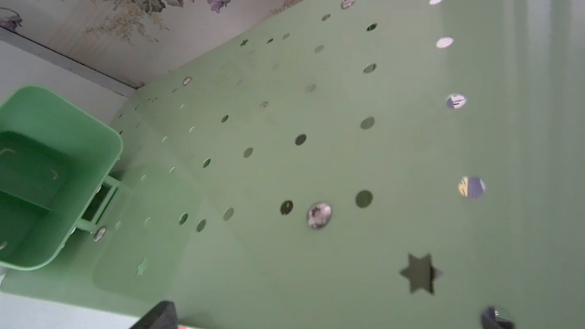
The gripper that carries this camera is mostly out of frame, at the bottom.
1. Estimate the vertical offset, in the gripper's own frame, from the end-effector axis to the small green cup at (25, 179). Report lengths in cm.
2.3 down
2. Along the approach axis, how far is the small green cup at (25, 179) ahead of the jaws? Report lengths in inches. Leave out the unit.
5.0
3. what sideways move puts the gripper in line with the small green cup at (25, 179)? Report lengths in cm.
22.5 to the left
